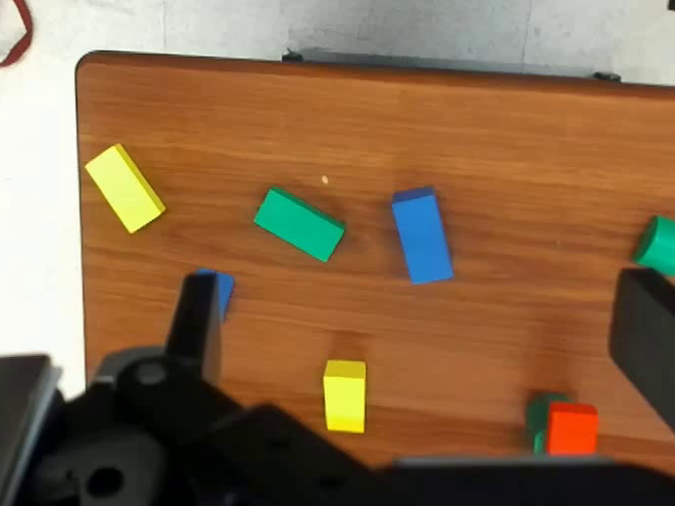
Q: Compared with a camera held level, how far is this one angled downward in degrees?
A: Approximately 70°.
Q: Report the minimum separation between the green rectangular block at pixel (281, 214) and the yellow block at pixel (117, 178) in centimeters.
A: Approximately 7cm.
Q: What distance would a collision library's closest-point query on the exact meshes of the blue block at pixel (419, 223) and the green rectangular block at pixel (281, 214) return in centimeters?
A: Approximately 4cm.
